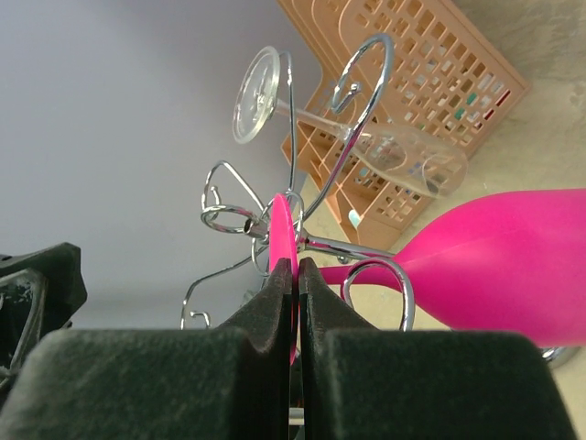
**Question:** Between point [248, 88] and point [29, 48], what's closest to the camera?
**Answer:** Point [248, 88].

**Question:** Give me the range from the camera to point [38, 400]. Use mm.
**Answer:** 31 mm.

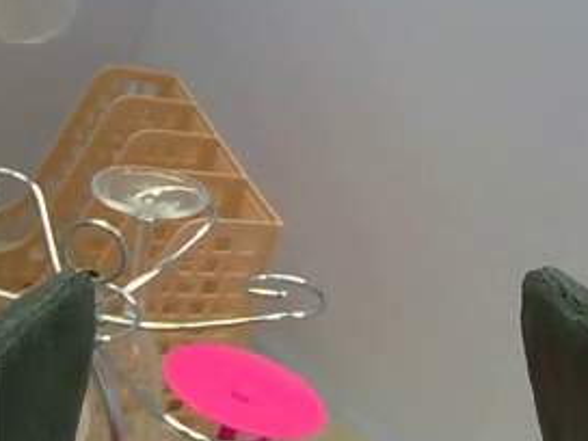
**Question:** Between point [576, 301] and point [238, 204], what's closest to the camera?
**Answer:** Point [576, 301].

**Question:** Give me the range from the camera to point [152, 37]. Use mm.
**Answer:** 1090 mm.

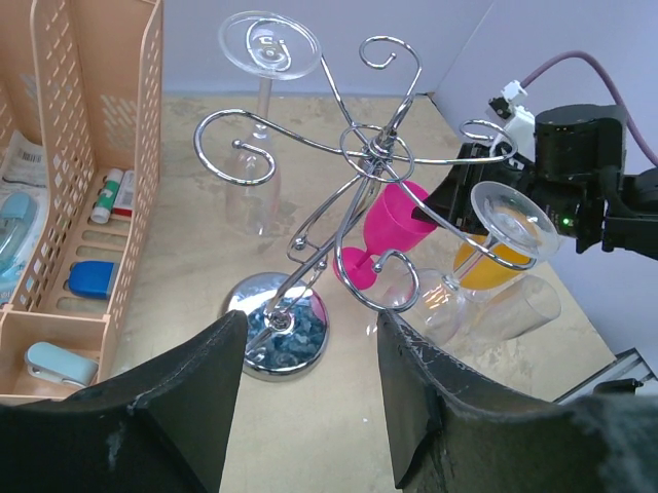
**Question:** Between point [626, 310] and point [297, 408], what's closest to the camera?
**Answer:** Point [297, 408].

**Question:** Give me the range from the camera to point [189, 257]. Use mm.
**Answer:** 540 mm.

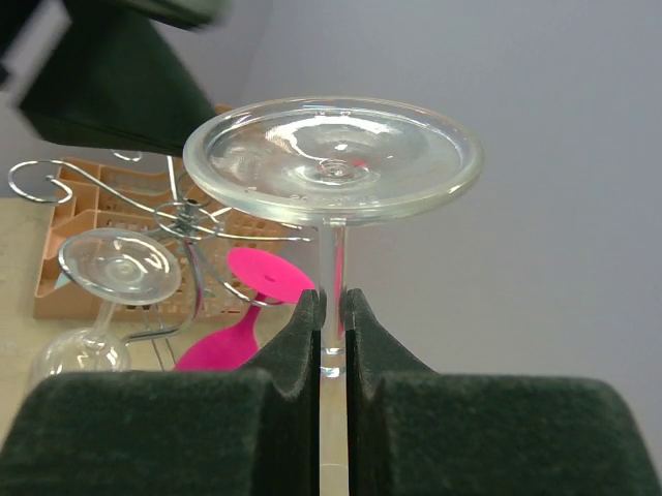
**Question:** Between point [628, 89] and point [367, 68], what's closest to the camera?
**Answer:** Point [628, 89].

**Question:** Give me the range from the camera to point [505, 291]. Use mm.
**Answer:** 669 mm.

